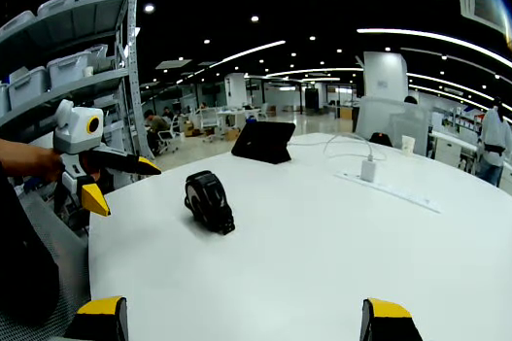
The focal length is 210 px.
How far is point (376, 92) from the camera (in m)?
3.88
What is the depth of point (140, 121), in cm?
91.4
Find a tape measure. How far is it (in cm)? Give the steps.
Position in the image: (209, 201)
Opposite edges: (196, 173), (217, 232)
Apparent span = sqrt((217 - 196)**2 + (232 - 173)**2) = 63 px
Physical span ~ 10.1 cm
Depth = focal length * physical span / apparent span = 210 * 10.1 / 63 = 33.7 cm
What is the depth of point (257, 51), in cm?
451.5
